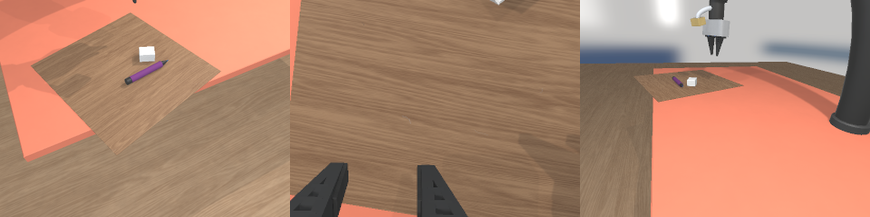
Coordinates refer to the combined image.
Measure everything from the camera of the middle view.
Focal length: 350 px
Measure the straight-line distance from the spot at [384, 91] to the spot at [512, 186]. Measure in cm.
approx 12 cm
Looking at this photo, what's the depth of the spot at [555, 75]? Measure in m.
That's 0.24 m.
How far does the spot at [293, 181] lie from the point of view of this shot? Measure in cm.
Its depth is about 26 cm.
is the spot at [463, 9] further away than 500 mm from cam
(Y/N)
N
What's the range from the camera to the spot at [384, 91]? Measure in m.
Its depth is about 0.24 m.
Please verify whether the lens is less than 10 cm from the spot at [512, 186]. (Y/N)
N
